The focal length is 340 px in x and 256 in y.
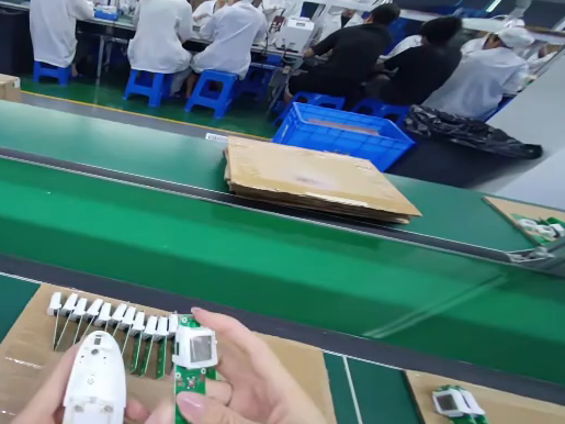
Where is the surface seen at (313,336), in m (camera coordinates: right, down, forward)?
(0.036, 0.212, 0.488)

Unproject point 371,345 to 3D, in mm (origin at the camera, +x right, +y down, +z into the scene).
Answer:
(106, 231, 525)

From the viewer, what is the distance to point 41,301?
32.4 cm

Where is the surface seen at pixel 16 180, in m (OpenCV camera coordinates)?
(-0.471, -0.086, 0.516)

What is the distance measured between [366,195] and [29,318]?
27.73 inches

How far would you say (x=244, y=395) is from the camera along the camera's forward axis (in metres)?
0.217

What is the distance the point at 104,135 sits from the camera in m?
0.880

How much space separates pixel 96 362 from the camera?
0.687ft

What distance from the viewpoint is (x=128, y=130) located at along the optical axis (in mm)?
959

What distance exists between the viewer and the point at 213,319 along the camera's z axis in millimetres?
218

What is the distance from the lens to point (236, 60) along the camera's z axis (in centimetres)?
324.9

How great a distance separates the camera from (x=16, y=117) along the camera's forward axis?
786mm

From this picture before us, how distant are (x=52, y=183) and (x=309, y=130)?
1589mm

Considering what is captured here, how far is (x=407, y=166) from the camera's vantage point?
220.2 centimetres

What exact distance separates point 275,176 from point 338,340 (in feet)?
1.408
